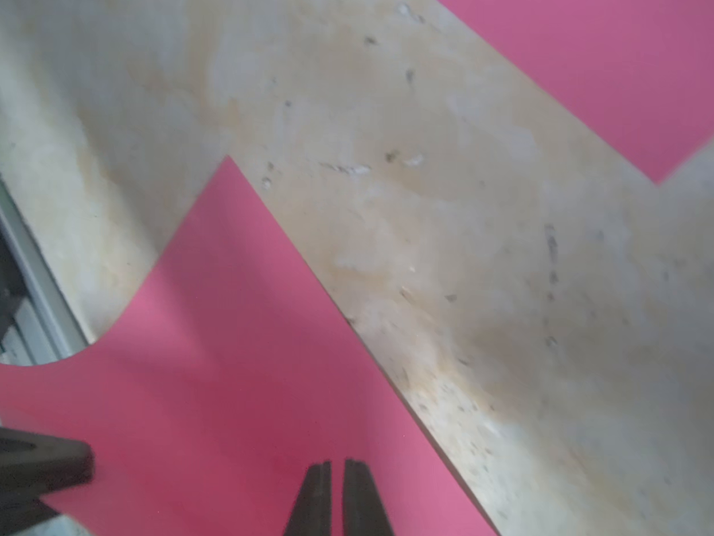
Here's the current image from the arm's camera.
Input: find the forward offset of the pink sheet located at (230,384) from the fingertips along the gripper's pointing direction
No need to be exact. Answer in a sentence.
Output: Along the tool axis, the pink sheet located at (230,384) sits beyond the tool tip by 3 in.
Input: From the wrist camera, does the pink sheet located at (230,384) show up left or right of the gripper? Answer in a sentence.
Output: The pink sheet located at (230,384) is positioned to the gripper's left.
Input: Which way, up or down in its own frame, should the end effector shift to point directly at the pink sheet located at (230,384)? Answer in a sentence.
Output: To aim directly at the pink sheet located at (230,384), the end effector must shift, in its own frame, down.
